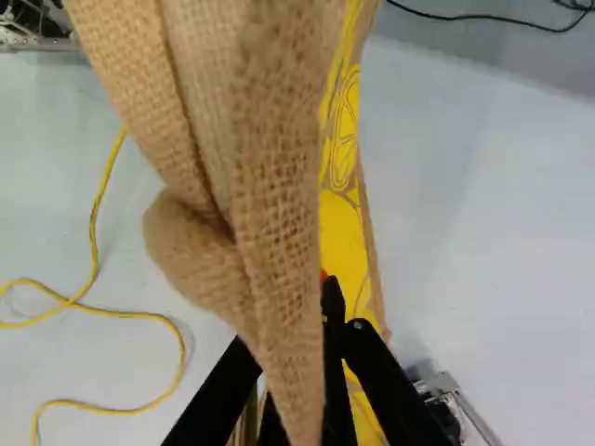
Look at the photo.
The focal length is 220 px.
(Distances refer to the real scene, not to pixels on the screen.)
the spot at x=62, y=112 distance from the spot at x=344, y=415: 816 millimetres.
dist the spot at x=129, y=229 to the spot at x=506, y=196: 929 millimetres.
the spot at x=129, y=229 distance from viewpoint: 550 millimetres.
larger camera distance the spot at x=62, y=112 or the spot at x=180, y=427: The spot at x=62, y=112.
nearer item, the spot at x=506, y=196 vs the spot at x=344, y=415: The spot at x=344, y=415.
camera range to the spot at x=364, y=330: 121 millimetres.
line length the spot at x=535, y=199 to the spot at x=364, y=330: 687 millimetres.
